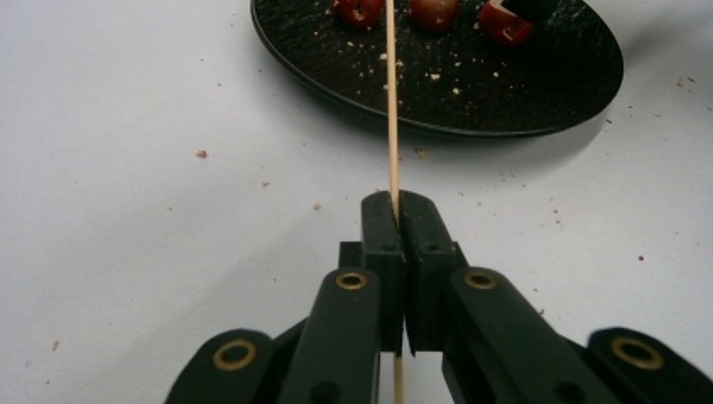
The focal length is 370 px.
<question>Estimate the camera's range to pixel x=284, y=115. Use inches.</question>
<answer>7.0 in</answer>
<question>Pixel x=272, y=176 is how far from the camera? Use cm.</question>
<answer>15.5 cm</answer>
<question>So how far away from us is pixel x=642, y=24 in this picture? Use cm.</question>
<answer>27.5 cm</answer>
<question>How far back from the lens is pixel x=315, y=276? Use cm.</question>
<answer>13.1 cm</answer>
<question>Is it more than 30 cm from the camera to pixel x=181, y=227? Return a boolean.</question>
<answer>false</answer>
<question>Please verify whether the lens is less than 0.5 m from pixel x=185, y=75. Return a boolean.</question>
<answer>true</answer>
